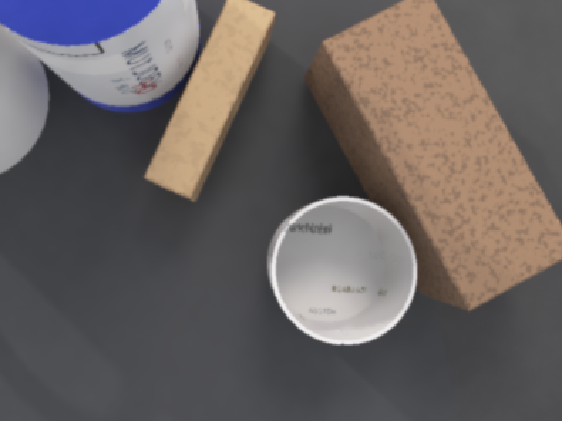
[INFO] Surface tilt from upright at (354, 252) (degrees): 90
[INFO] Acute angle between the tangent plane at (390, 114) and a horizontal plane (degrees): 0
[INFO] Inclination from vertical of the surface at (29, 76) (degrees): 0
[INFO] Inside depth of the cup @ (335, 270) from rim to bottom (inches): 1.5
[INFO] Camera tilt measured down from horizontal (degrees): 85
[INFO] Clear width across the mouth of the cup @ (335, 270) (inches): 2.0
